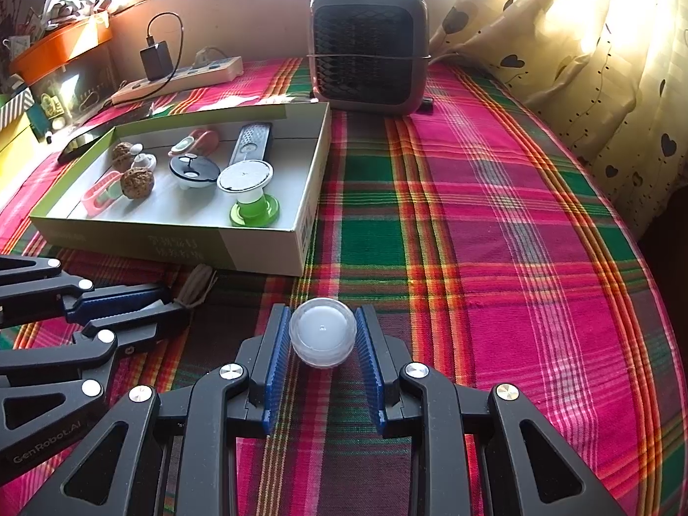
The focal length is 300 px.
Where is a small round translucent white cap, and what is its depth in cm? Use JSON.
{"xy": [322, 338], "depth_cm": 11.3}
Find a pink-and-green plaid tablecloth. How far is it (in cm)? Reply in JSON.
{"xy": [495, 212], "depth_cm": 18.4}
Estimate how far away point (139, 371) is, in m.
0.125
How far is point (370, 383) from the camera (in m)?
0.082
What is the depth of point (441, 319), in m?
0.137
